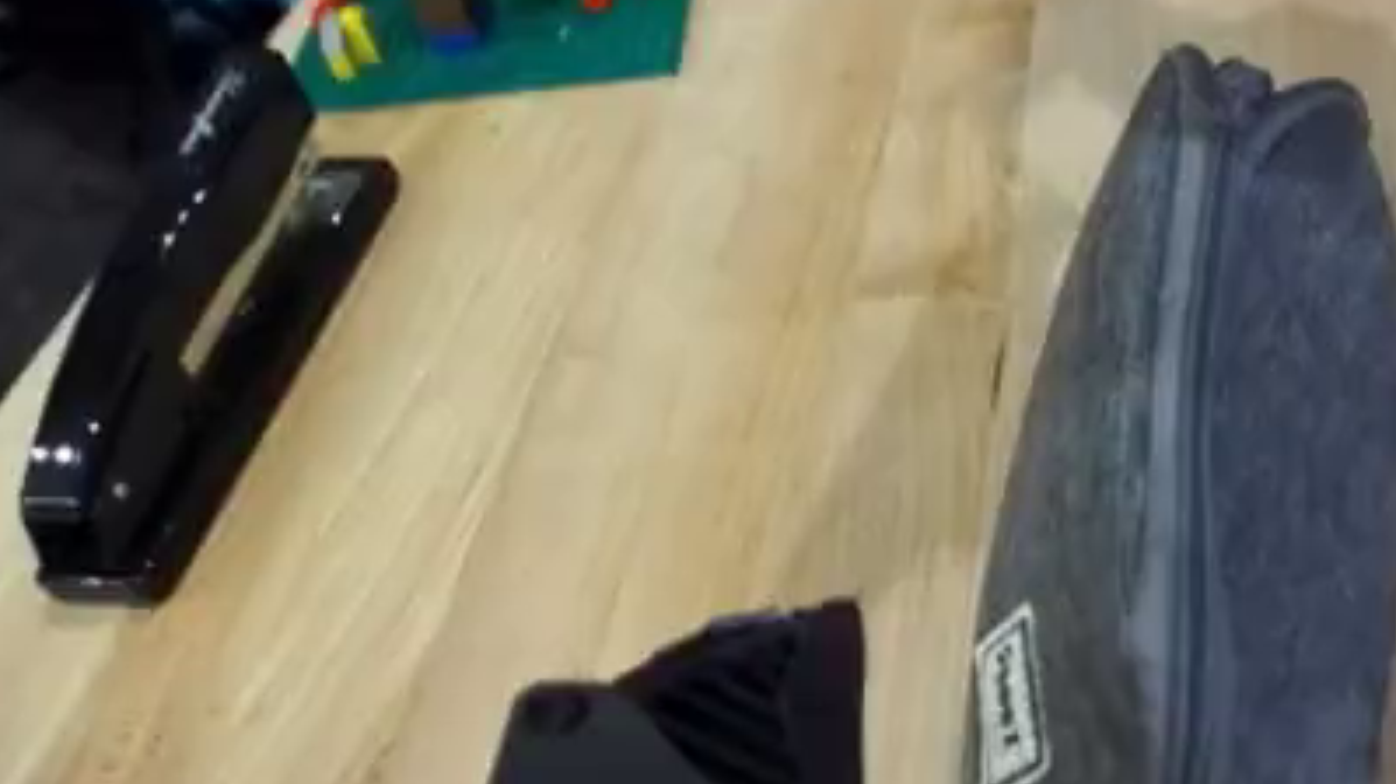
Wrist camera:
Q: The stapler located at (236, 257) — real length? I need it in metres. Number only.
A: 0.168
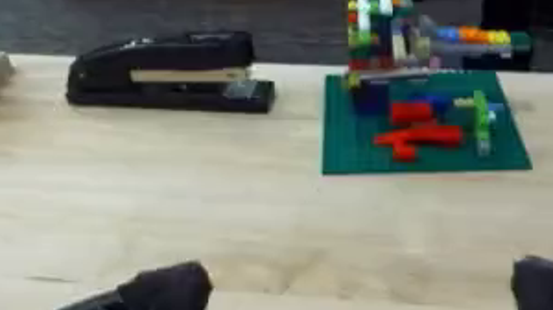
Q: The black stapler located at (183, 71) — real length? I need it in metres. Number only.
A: 0.159
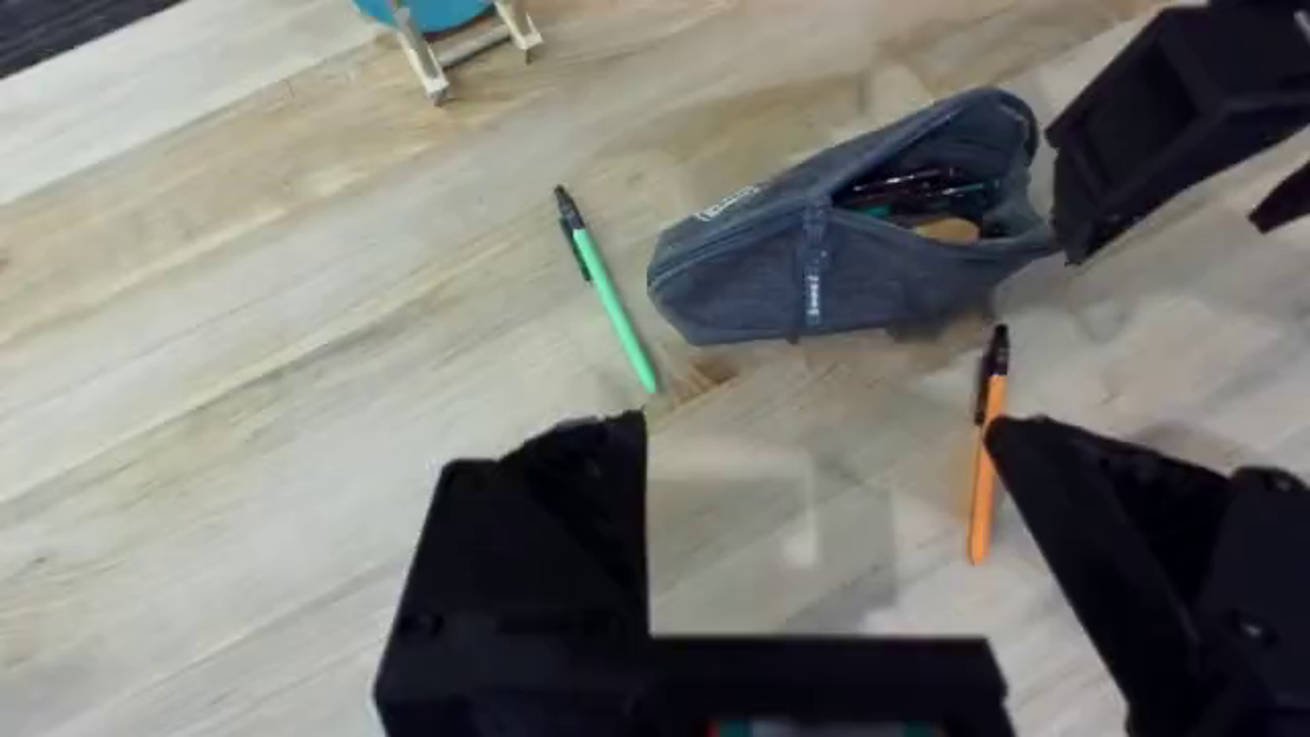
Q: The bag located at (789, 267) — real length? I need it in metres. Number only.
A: 0.230
